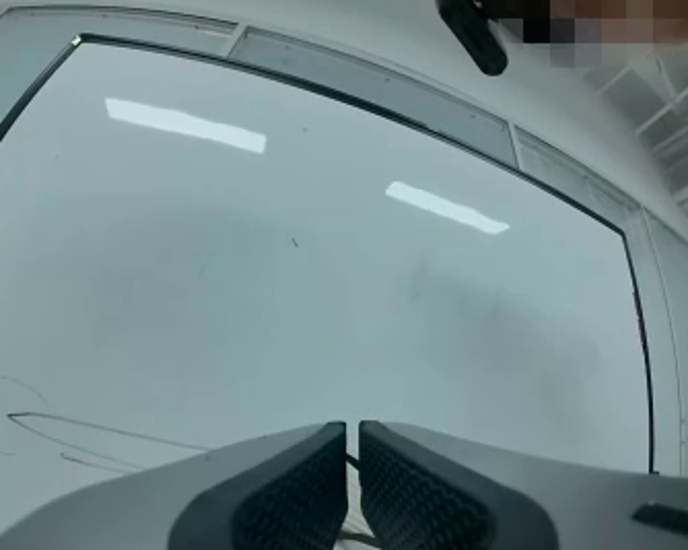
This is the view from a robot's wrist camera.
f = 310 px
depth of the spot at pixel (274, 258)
323 mm
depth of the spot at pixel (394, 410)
309 mm
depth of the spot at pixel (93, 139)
296 mm
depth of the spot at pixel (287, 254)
329 mm
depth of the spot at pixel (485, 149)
1038 mm
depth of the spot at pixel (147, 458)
225 mm
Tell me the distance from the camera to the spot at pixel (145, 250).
282 mm
